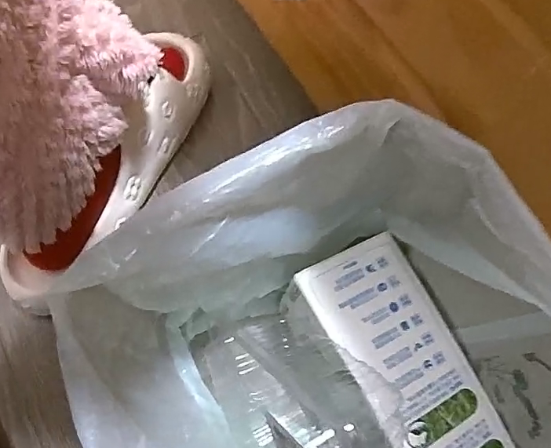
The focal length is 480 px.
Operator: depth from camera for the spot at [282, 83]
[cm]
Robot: 57.8 centimetres.
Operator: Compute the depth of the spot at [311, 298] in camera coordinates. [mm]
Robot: 293 millimetres.
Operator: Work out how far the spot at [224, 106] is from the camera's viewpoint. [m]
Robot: 0.565 metres.
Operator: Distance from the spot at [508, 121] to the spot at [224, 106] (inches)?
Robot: 15.9 inches.
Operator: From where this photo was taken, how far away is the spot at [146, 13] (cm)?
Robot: 64.7 centimetres.
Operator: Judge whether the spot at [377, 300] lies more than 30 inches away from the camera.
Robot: No.
